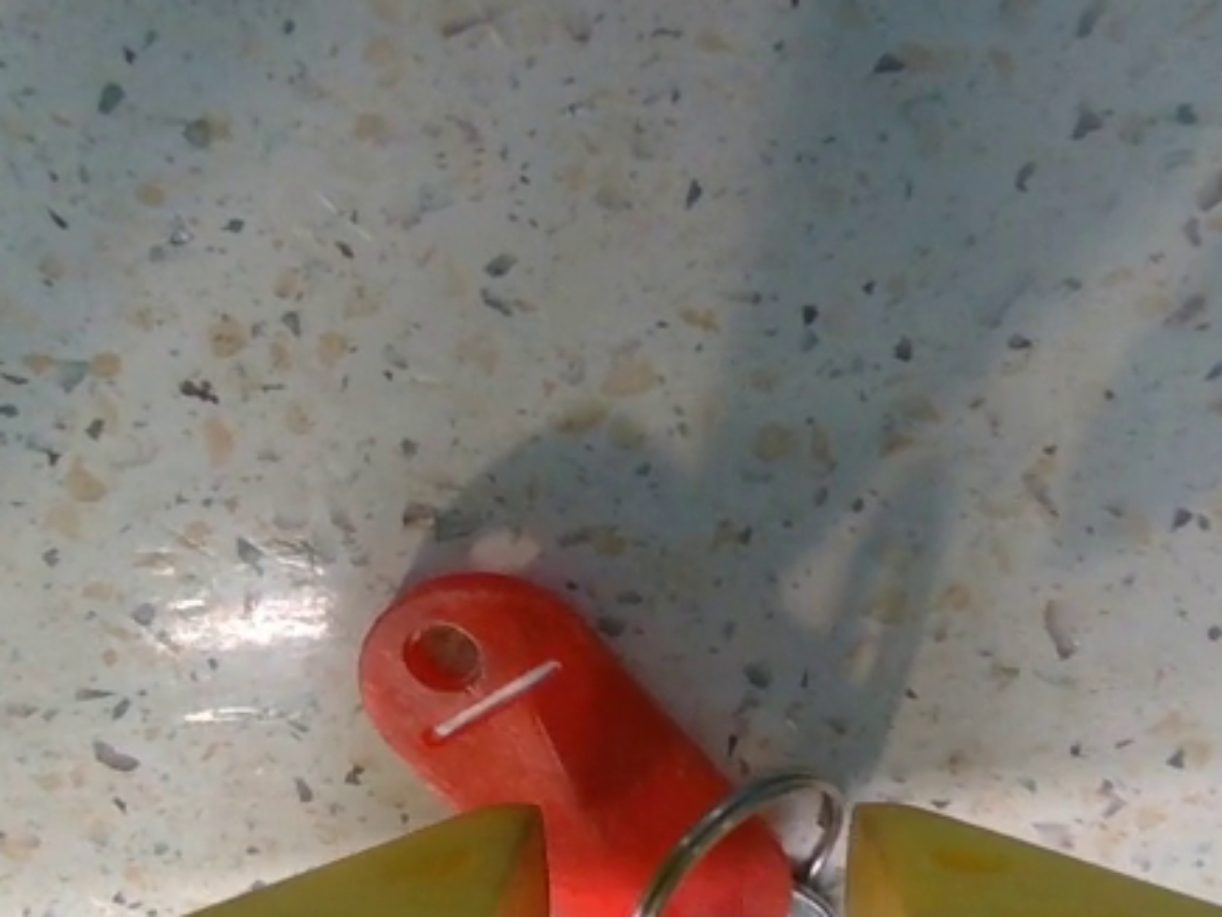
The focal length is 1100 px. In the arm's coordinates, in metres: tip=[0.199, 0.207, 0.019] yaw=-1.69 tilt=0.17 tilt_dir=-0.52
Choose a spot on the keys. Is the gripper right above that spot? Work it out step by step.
Keys: pixel (575, 758)
Spot straight below the gripper: (694, 828)
Error right in the image ≈ -0.010 m
Error up in the image ≈ 0.007 m
Image right, in the arm's axes = (cos(yaw), sin(yaw)) = (cos(-1.69), sin(-1.69)) = (-0.119, -0.993)
Image up, in the arm's axes = (-sin(yaw), cos(yaw)) = (0.993, -0.119)
Move = error right · image right + error up · image up = -0.010 · (-0.119, -0.993) + 0.007 · (0.993, -0.119) = (0.008, 0.009) m
Target = tip + move = (0.199, 0.207) + (0.008, 0.009) = (0.207, 0.216) m
Length of the move = √(0.008² + 0.009²) = 0.012 m
Lined up (within 0.02 m)? 0.012 < 0.02, so yes
